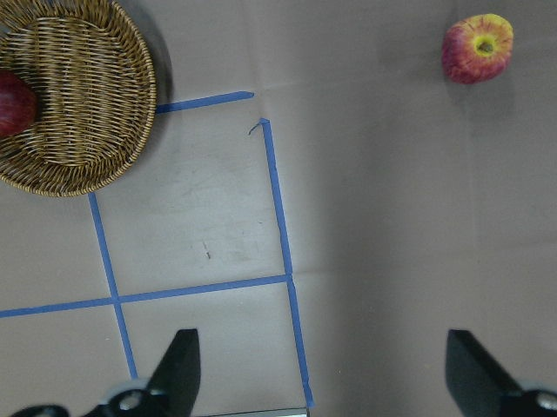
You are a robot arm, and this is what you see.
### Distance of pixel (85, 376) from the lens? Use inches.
21.8 inches.

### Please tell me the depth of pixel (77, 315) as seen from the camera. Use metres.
0.541 metres.

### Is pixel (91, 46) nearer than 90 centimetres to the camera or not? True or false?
True.

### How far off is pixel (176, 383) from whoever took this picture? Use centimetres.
11.9 centimetres.

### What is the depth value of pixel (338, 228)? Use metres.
0.505 metres.

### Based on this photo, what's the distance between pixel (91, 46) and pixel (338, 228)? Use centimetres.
36.9 centimetres.

